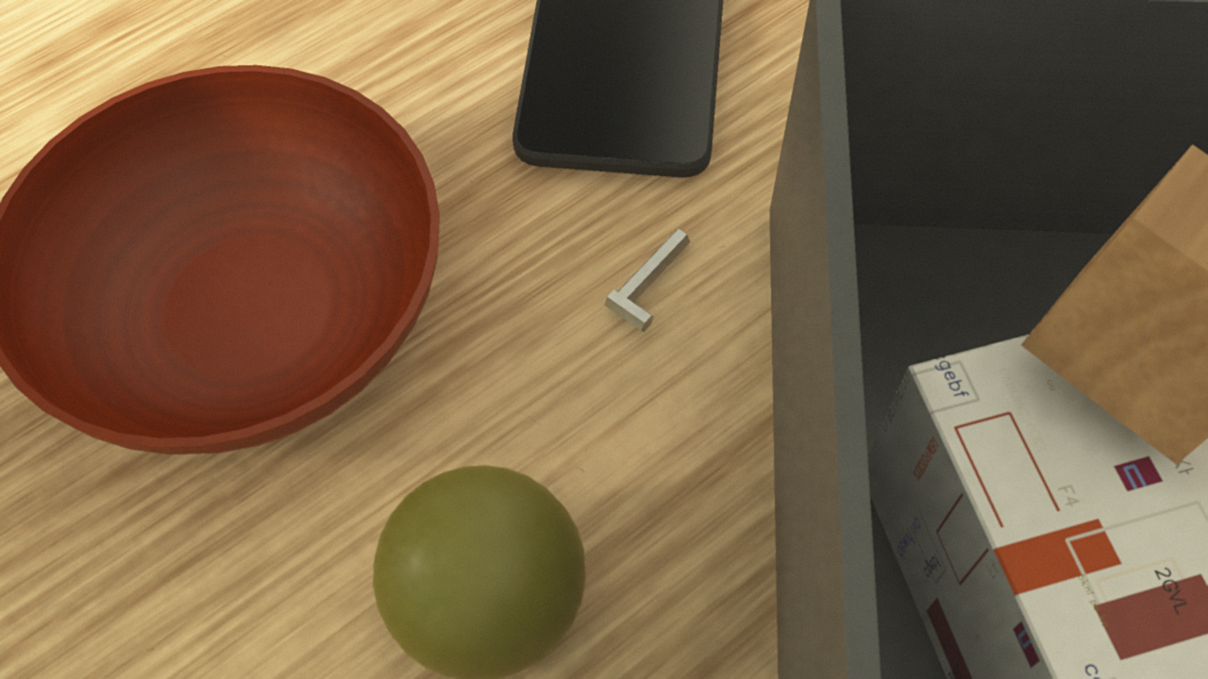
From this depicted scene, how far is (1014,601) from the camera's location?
11.87 inches

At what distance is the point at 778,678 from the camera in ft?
1.210

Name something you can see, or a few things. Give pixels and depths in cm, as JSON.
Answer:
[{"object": "bowl", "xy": [214, 259], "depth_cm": 44.2}, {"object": "hex key", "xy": [644, 280], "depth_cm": 43.3}]

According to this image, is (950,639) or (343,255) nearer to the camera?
(950,639)

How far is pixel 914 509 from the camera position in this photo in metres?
0.356

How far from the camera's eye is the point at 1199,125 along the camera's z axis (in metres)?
0.390

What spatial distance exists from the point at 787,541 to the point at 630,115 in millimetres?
189

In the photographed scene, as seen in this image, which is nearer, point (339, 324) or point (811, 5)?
point (811, 5)

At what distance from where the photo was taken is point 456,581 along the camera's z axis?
0.323 m

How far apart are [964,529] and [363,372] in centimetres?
18.3

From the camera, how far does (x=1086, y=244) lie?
1.452 feet

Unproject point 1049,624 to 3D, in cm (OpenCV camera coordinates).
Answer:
(11.1, 7.1, 29.6)

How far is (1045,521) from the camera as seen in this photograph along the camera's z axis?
0.309m

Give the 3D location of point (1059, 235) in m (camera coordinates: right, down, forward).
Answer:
(0.170, -0.039, 0.445)

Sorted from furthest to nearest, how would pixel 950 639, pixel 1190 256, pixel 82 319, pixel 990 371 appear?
pixel 82 319
pixel 950 639
pixel 990 371
pixel 1190 256

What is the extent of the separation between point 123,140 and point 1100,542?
35.0 cm

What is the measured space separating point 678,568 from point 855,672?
0.455ft

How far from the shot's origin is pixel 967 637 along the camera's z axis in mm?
339
